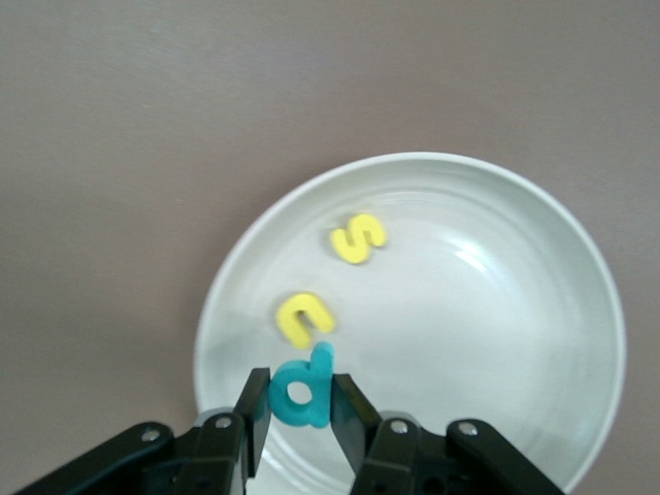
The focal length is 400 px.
The spot at <449, 174> appears at a camera distance of 18.1 cm.
The camera is separated from the spot at <282, 124> by 19.2 cm.
Measured from the camera, the spot at <425, 188> is 18.7 cm away.
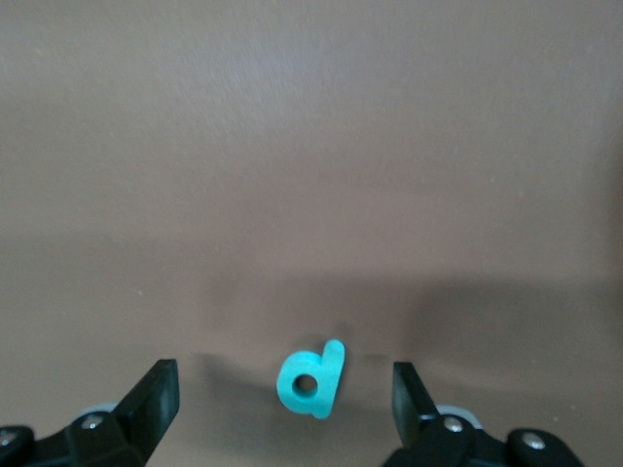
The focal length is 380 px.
The spot at <525, 80> appears at a camera distance of 13.6 cm.
The camera is separated from the spot at <223, 40> by 14.8 cm.
Measured from the camera, the spot at <184, 195> is 15.8 cm away.
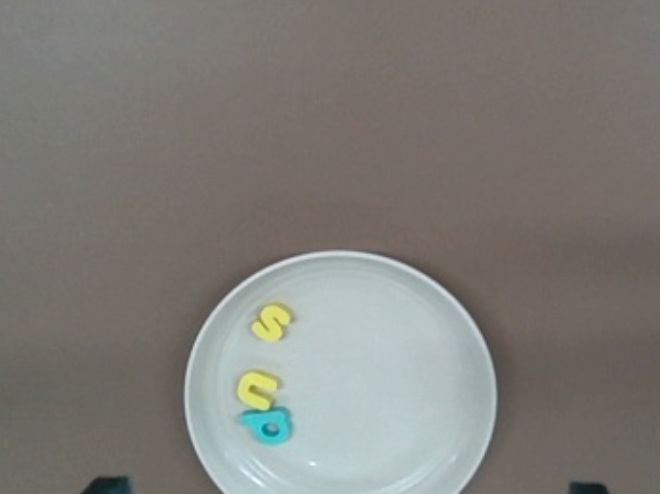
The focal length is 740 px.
The spot at <273, 432> appears at a camera distance of 50.1 cm.
The camera is separated from the spot at <550, 132> by 45.2 cm.
Measured from the camera, the spot at <529, 79> is 44.7 cm away.
